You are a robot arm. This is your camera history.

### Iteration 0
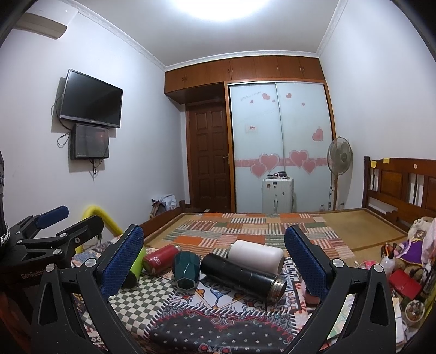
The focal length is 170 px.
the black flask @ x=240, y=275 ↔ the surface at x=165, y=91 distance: 2.9 m
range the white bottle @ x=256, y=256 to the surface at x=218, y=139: 2.8 m

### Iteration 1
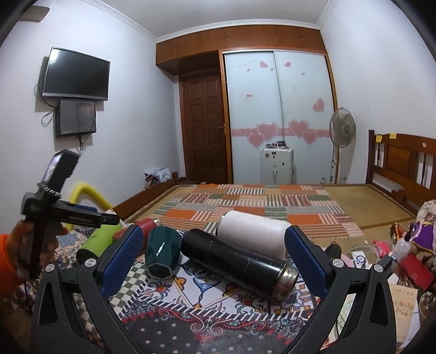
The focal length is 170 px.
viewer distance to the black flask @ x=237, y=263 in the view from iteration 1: 0.2 m
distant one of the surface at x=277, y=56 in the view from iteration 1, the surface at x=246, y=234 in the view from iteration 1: The surface at x=277, y=56 in the view from iteration 1

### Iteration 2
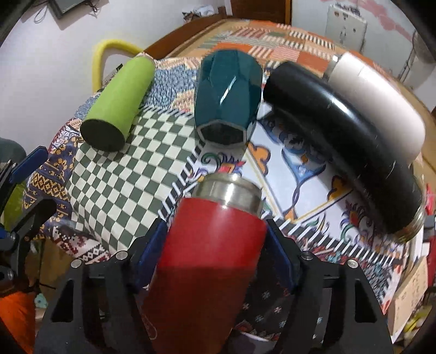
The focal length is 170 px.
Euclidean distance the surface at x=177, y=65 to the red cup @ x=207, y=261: 0.3 m
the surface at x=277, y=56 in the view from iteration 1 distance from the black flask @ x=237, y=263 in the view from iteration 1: 2.5 m

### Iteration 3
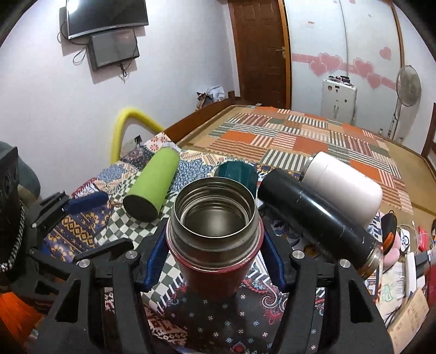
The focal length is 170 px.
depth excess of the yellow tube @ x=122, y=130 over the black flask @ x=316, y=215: 1.0 m
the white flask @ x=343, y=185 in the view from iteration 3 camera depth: 0.2 m

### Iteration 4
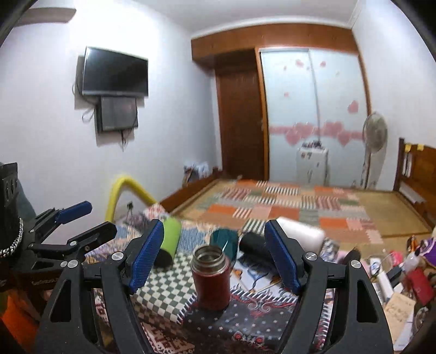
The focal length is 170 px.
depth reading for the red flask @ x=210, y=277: 0.2 m
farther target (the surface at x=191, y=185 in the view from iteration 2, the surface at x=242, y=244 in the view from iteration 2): The surface at x=191, y=185 in the view from iteration 2

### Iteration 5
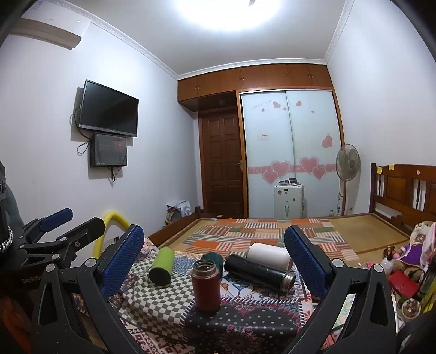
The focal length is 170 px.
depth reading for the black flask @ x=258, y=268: 0.4 m
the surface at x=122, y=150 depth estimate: 1.4 m
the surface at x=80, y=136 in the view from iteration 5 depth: 1.1 m
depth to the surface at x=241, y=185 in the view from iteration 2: 0.1 m
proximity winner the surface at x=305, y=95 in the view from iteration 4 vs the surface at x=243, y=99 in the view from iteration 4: The surface at x=305, y=95 in the view from iteration 4
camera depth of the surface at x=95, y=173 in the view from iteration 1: 1.3 m
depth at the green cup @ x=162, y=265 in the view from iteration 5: 0.4 m
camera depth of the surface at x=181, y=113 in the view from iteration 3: 1.8 m
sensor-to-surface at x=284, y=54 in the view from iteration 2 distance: 0.5 m
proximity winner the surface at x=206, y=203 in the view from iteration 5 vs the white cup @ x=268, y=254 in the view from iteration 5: The white cup @ x=268, y=254 in the view from iteration 5
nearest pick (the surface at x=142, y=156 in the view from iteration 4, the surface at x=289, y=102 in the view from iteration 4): The surface at x=142, y=156 in the view from iteration 4
